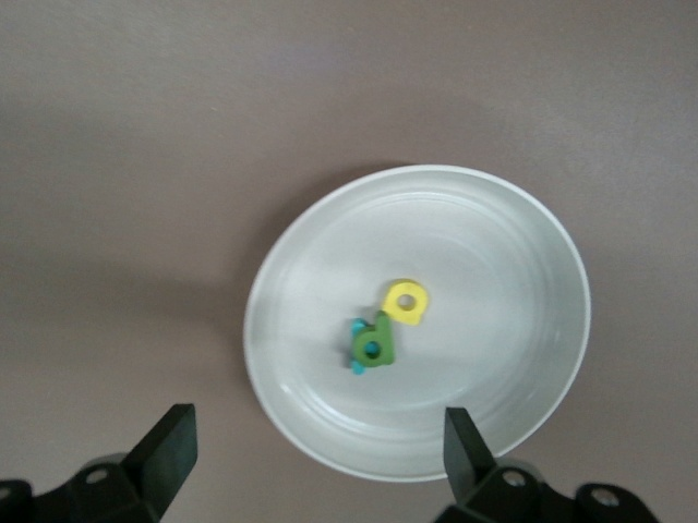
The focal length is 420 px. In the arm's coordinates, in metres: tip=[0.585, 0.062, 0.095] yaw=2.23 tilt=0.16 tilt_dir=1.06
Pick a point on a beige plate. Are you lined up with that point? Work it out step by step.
Beige plate: pixel (513, 326)
Going straight down, the gripper lands at: (322, 321)
Offset right in the image ≈ 0.119 m
Offset up in the image ≈ -0.008 m
Image right, in the arm's axes = (cos(yaw), sin(yaw)) = (cos(2.23), sin(2.23)) = (-0.612, 0.790)
Image up, in the arm's axes = (-sin(yaw), cos(yaw)) = (-0.790, -0.612)
Move = offset right * image right + offset up * image up = 0.119 * (-0.612, 0.790) + (-0.008) * (-0.790, -0.612) = (-0.067, 0.099) m
Goal = tip + move = (0.585, 0.062) + (-0.067, 0.099) = (0.518, 0.161) m
Length of the move = sqrt((-0.067)^2 + 0.099^2) = 0.120 m
Lined up (within 0.02 m)? 0.120 >= 0.02, so no
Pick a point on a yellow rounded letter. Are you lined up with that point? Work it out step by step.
Yellow rounded letter: pixel (406, 303)
Going straight down, the gripper lands at: (322, 321)
Offset right in the image ≈ 0.051 m
Offset up in the image ≈ 0.010 m
Image right, in the arm's axes = (cos(yaw), sin(yaw)) = (cos(2.23), sin(2.23)) = (-0.612, 0.790)
Image up, in the arm's axes = (-sin(yaw), cos(yaw)) = (-0.790, -0.612)
Move = offset right * image right + offset up * image up = 0.051 * (-0.612, 0.790) + 0.010 * (-0.790, -0.612) = (-0.039, 0.034) m
Goal = tip + move = (0.585, 0.062) + (-0.039, 0.034) = (0.546, 0.096) m
Length of the move = sqrt((-0.039)^2 + 0.034^2) = 0.052 m
Lined up (within 0.02 m)? 0.052 >= 0.02, so no
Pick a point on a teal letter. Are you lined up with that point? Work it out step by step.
Teal letter: pixel (357, 326)
Going straight down, the gripper lands at: (322, 321)
Offset right in the image ≈ 0.021 m
Offset up in the image ≈ -0.002 m
Image right, in the arm's axes = (cos(yaw), sin(yaw)) = (cos(2.23), sin(2.23)) = (-0.612, 0.790)
Image up, in the arm's axes = (-sin(yaw), cos(yaw)) = (-0.790, -0.612)
Move = offset right * image right + offset up * image up = 0.021 * (-0.612, 0.790) + (-0.002) * (-0.790, -0.612) = (-0.011, 0.018) m
Goal = tip + move = (0.585, 0.062) + (-0.011, 0.018) = (0.574, 0.080) m
Length of the move = sqrt((-0.011)^2 + 0.018^2) = 0.021 m
Lined up (within 0.02 m)? 0.021 >= 0.02, so no
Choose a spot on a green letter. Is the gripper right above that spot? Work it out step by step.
Green letter: pixel (373, 347)
Going straight down, the gripper lands at: (322, 321)
Offset right in the image ≈ 0.030 m
Offset up in the image ≈ -0.015 m
Image right, in the arm's axes = (cos(yaw), sin(yaw)) = (cos(2.23), sin(2.23)) = (-0.612, 0.790)
Image up, in the arm's axes = (-sin(yaw), cos(yaw)) = (-0.790, -0.612)
Move = offset right * image right + offset up * image up = 0.030 * (-0.612, 0.790) + (-0.015) * (-0.790, -0.612) = (-0.007, 0.033) m
Goal = tip + move = (0.585, 0.062) + (-0.007, 0.033) = (0.578, 0.095) m
Length of the move = sqrt((-0.007)^2 + 0.033^2) = 0.034 m
Lined up (within 0.02 m)? 0.034 >= 0.02, so no
